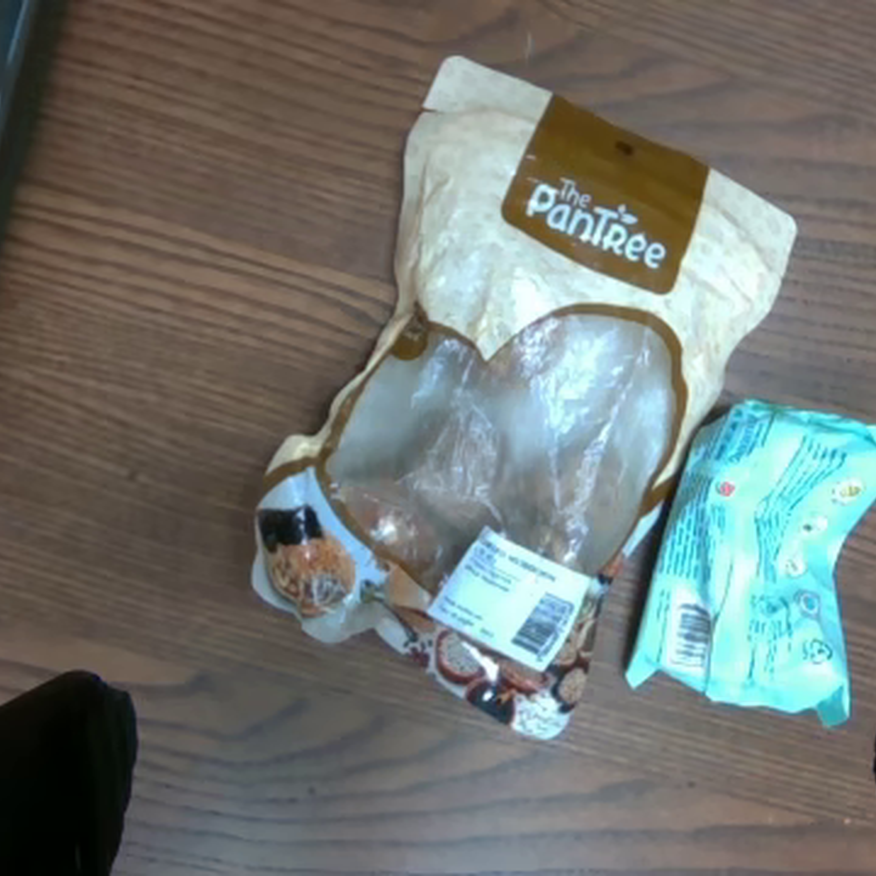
[request] Robot, how far forward along the approach axis is the tan snack pouch at column 546, row 366 from your fingertips (cm)? Digits only.
[reply] 19.1
[request] sideways move needed to align with the tan snack pouch at column 546, row 366 (cm)?
[reply] 1.7 to the right
